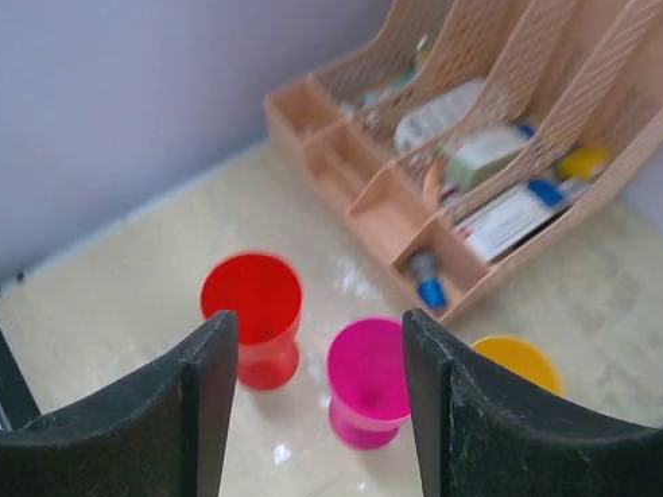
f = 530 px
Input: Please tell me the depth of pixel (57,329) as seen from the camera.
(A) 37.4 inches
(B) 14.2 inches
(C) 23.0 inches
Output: C
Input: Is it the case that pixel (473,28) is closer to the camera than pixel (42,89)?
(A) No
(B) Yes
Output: A
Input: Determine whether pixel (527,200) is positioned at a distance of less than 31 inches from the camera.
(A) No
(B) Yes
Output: B
